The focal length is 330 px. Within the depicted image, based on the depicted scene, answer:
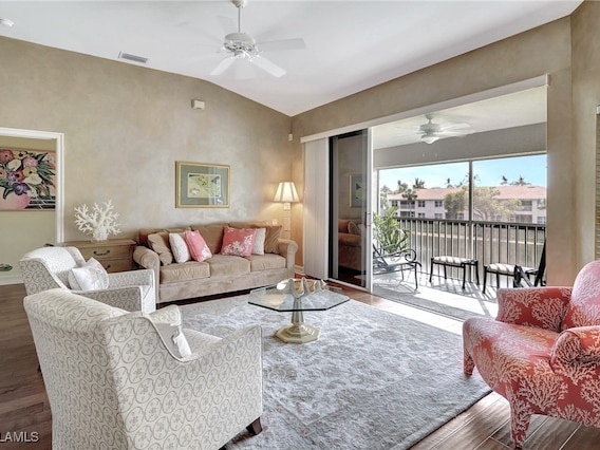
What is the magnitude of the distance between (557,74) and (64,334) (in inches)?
148

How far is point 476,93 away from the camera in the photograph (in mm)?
3298

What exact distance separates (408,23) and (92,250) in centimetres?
420

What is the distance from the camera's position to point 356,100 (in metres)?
4.72

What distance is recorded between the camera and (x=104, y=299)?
2.32 metres

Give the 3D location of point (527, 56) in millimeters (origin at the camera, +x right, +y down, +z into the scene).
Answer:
(2027, -1499, 2939)

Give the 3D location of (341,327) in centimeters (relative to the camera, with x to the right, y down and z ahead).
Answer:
(41, 102, 328)

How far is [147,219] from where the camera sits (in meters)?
4.77

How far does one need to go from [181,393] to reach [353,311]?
2.73 metres

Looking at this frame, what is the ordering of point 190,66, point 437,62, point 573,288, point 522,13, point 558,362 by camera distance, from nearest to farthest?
point 558,362
point 573,288
point 522,13
point 437,62
point 190,66

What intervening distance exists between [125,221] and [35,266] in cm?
266

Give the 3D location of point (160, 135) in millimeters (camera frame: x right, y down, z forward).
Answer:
(-2015, -1285, 4828)

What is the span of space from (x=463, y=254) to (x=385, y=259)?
155cm

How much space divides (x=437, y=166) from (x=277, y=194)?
304 cm

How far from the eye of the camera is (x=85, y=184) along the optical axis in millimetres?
4349

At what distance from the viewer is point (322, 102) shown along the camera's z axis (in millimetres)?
5266

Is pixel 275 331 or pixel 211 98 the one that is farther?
pixel 211 98

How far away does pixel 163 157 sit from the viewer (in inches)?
191

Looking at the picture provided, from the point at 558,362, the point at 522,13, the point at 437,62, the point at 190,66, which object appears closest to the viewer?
the point at 558,362

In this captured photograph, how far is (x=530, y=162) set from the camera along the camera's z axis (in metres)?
5.01

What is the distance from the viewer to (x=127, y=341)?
3.59ft

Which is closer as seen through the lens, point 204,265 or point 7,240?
point 204,265

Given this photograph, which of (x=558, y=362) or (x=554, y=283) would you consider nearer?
(x=558, y=362)
